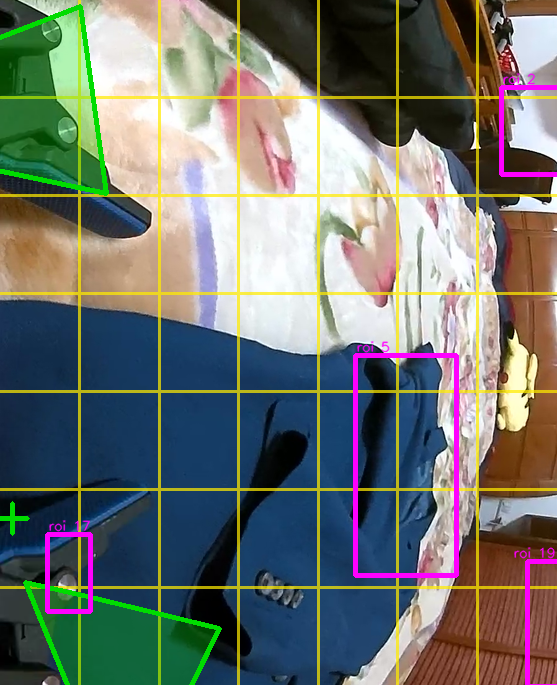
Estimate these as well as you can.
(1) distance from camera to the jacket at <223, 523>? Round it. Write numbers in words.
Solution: Sixteen centimetres.
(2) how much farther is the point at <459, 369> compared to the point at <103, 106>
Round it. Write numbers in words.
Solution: Seventy-four centimetres.
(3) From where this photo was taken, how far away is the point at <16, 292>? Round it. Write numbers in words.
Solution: Nine centimetres.
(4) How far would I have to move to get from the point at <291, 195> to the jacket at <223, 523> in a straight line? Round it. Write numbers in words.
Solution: Nineteen centimetres.
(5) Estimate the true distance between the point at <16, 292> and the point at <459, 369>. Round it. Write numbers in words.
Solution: Ninety-two centimetres.
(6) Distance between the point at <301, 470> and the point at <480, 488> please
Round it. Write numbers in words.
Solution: One hundred eighty-nine centimetres.
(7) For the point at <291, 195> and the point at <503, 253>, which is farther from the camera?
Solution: The point at <503, 253>.
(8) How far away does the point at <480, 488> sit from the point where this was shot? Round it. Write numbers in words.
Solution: One hundred sixty-three centimetres.
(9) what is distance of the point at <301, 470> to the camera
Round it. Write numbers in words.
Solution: Eighteen centimetres.
